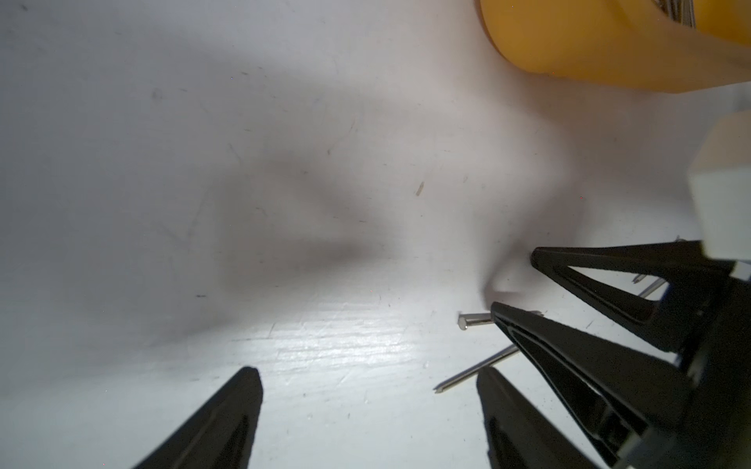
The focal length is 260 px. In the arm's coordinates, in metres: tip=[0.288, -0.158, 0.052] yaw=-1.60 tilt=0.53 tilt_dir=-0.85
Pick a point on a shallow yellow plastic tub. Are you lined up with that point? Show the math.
Shallow yellow plastic tub: pixel (616, 43)
Spot straight below the gripper: (340, 326)
Gap right in the image: about 0.103 m
Gap up in the image: about 0.119 m
Image right, in the arm's axes = (cos(yaw), sin(yaw)) = (cos(-1.60), sin(-1.60)) = (-0.029, -1.000)
Image up, in the arm's axes = (-sin(yaw), cos(yaw)) = (1.000, -0.029)
Move = gap right * image right + gap up * image up = 0.103 * (-0.029, -1.000) + 0.119 * (1.000, -0.029) = (0.116, -0.106) m
New position = tip + move = (0.288, -0.158) + (0.116, -0.106) = (0.404, -0.264) m
Length of the move = sqrt(0.116^2 + (-0.106)^2) = 0.157 m
Lined up (within 0.02 m)? 0.157 >= 0.02, so no
